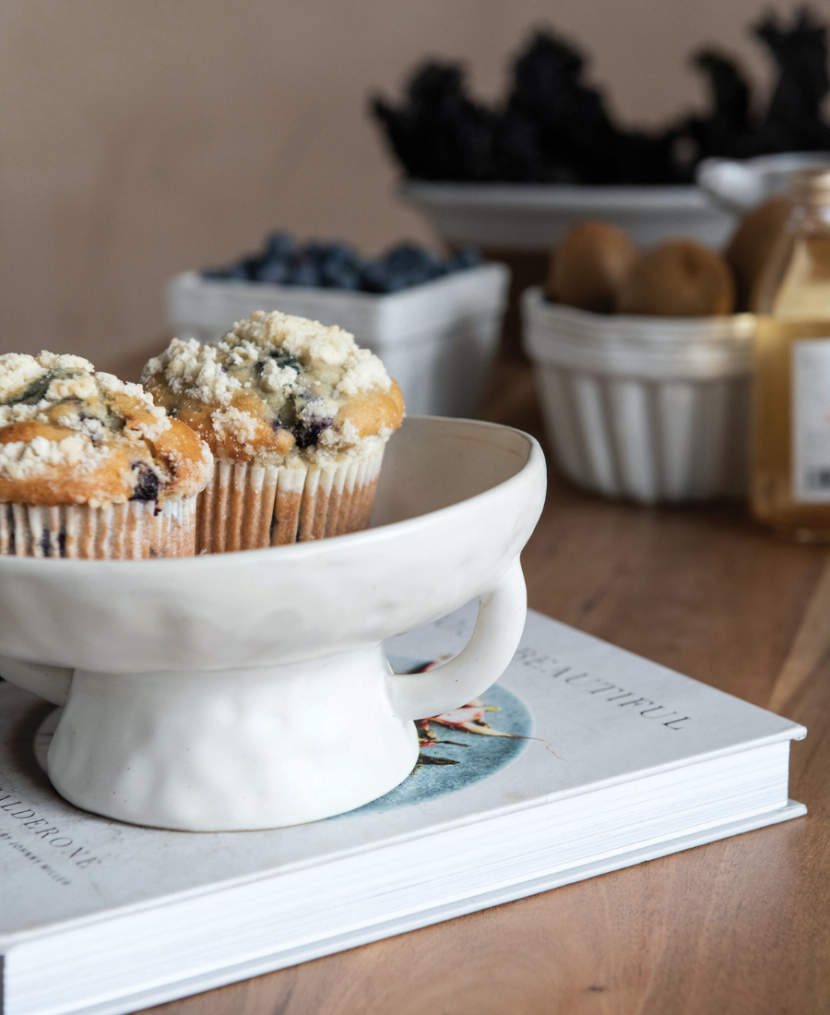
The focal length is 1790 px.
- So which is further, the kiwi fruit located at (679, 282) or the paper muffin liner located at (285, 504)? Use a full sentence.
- When the kiwi fruit located at (679, 282) and the paper muffin liner located at (285, 504) are compared by camera distance, the farther is the kiwi fruit.
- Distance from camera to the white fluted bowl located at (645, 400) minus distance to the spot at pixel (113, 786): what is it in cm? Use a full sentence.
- Compared with the spot at pixel (113, 786), the white fluted bowl located at (645, 400) is farther from the lens by 27.5 cm.
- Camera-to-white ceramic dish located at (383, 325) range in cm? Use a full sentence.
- The distance from the camera to the white ceramic dish located at (383, 325) is 78.2 cm.
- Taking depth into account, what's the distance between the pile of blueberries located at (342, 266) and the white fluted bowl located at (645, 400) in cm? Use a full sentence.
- In the real scene, the pile of blueberries located at (342, 266) and the white fluted bowl located at (645, 400) are separated by 16.2 cm, point to point.
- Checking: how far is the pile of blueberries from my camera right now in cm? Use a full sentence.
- Along the camera's viewing axis, the pile of blueberries is 82.5 cm out.
